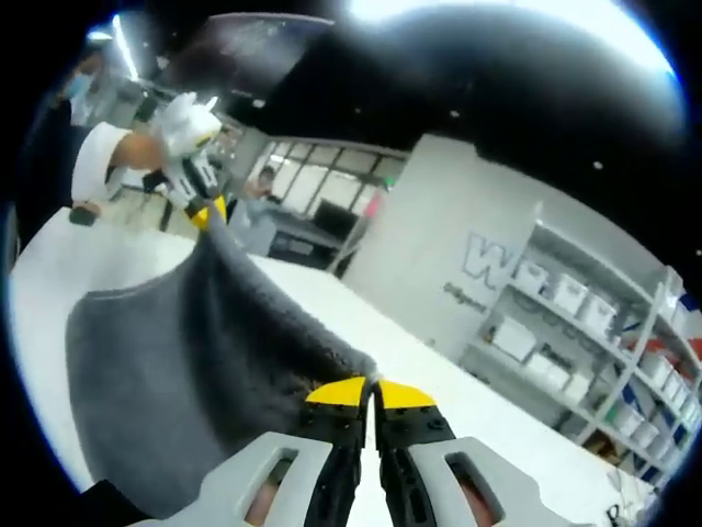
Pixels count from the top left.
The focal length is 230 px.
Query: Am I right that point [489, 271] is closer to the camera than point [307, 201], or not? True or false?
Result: True
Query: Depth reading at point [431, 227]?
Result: About 2.56 metres
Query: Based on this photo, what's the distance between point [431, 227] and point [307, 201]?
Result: About 2.95 metres
